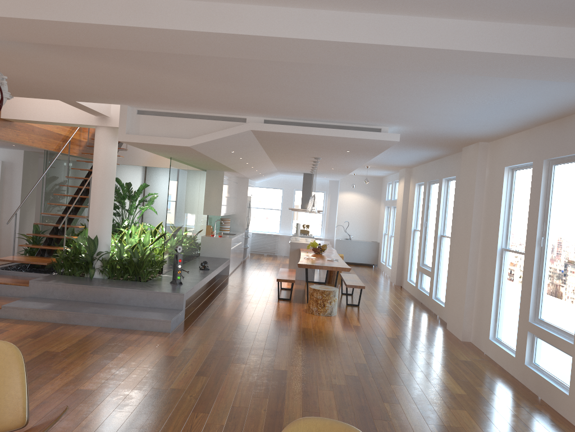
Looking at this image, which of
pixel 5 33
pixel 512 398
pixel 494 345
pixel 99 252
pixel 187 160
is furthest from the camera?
pixel 187 160

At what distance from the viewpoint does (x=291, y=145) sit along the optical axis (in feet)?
23.9

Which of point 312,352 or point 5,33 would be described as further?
point 312,352

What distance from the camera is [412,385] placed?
4.86 meters

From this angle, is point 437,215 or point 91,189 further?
point 437,215

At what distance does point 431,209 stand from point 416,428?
20.6ft

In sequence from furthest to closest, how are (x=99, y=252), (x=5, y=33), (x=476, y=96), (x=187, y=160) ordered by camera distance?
1. (x=187, y=160)
2. (x=99, y=252)
3. (x=476, y=96)
4. (x=5, y=33)

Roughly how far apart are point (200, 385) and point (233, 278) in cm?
620

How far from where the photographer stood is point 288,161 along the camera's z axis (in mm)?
9995

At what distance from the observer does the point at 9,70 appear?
15.3ft

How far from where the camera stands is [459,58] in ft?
9.89

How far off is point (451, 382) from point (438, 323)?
2805 mm

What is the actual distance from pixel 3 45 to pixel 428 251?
25.8ft

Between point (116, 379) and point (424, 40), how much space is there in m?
3.70

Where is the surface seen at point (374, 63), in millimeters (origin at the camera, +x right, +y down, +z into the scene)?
(568, -994, 3260)

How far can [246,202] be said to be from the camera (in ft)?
44.0

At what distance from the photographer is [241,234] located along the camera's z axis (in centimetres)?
1276

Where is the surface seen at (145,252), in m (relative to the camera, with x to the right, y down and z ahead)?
(-2.08, 0.54, 7.30)

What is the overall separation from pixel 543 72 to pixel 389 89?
4.37ft

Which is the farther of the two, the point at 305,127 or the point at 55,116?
the point at 55,116

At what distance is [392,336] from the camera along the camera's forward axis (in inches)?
266

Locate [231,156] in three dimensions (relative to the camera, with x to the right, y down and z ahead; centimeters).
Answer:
(-89, -95, 794)

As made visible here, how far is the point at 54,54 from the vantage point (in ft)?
13.0
